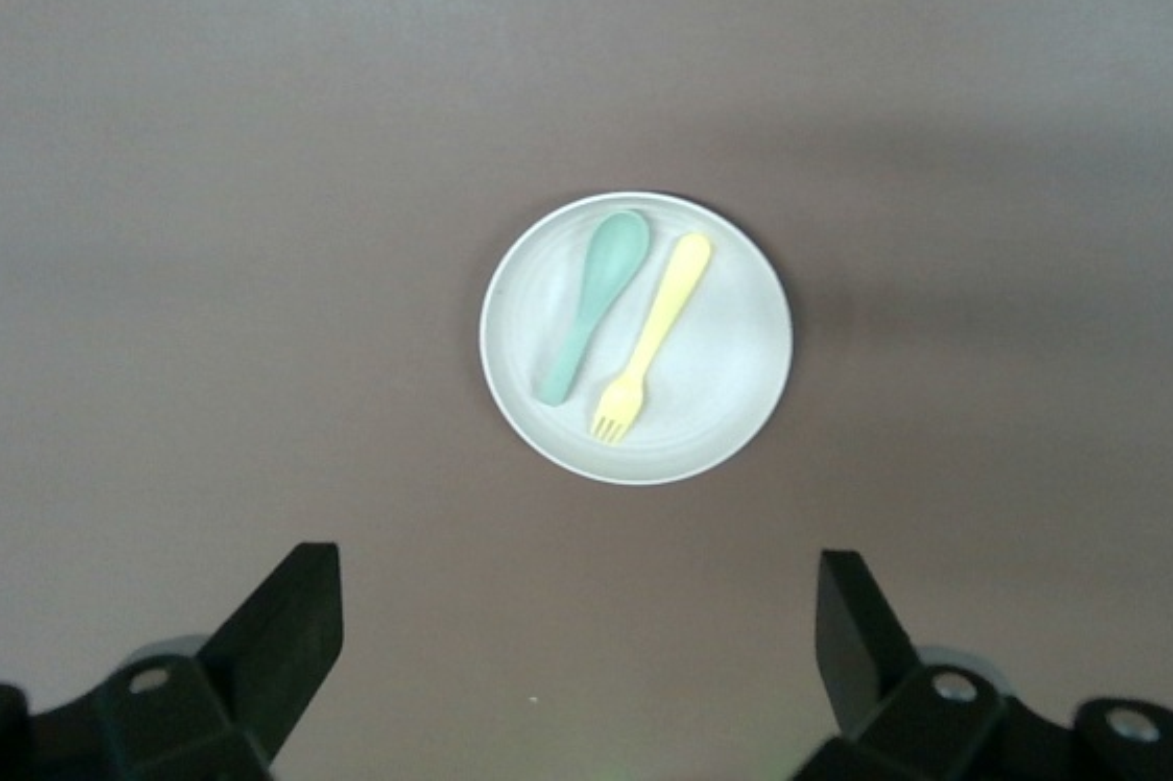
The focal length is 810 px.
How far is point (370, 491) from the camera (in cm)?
58.0
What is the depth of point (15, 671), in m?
0.638
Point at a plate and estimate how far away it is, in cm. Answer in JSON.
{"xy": [731, 385], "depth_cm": 54.2}
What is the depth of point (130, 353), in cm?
56.0
